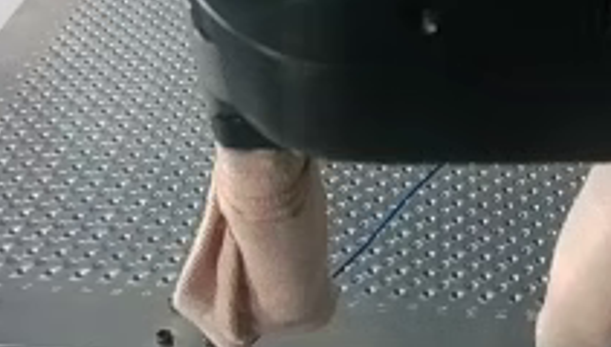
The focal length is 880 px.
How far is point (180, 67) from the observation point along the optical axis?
2.764ft

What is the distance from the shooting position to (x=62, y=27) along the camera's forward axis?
0.909m

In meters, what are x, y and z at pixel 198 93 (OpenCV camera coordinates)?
(-0.094, -0.070, 0.805)

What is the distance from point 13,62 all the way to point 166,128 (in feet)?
0.615

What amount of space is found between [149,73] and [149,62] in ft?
0.067

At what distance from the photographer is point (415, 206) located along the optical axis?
668mm

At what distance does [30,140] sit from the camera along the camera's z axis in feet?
2.475

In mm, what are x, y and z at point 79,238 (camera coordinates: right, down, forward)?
(-162, 48, 652)

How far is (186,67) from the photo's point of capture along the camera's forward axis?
842 millimetres

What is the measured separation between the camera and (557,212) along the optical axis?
2.161 ft

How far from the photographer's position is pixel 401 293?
1.945 ft

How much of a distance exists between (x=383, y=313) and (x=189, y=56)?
382mm

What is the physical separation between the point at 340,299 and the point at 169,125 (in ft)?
0.841

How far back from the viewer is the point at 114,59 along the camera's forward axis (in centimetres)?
85.8

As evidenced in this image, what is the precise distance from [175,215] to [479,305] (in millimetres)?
238

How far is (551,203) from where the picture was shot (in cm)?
66.8

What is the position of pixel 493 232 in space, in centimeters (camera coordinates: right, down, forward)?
(13.9, 4.4, 64.1)

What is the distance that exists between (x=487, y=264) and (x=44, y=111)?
0.409 meters
